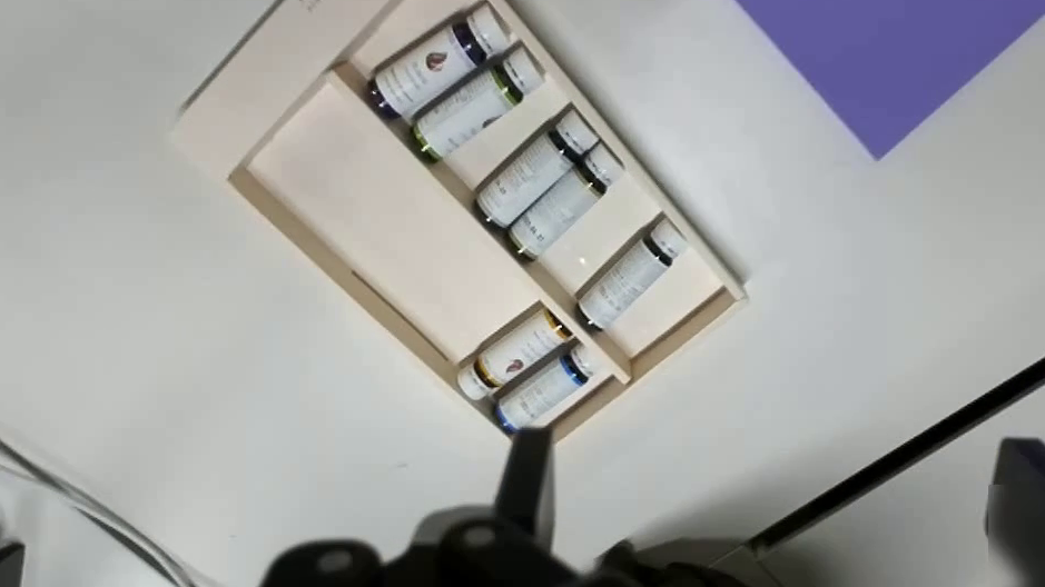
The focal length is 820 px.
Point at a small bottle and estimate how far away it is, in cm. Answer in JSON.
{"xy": [493, 91], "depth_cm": 43.3}
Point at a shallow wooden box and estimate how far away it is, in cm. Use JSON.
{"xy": [281, 133], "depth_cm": 45.9}
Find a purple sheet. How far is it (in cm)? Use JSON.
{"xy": [889, 30], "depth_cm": 44.9}
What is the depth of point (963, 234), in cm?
50.3
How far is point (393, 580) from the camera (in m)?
0.113
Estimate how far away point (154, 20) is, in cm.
43.7
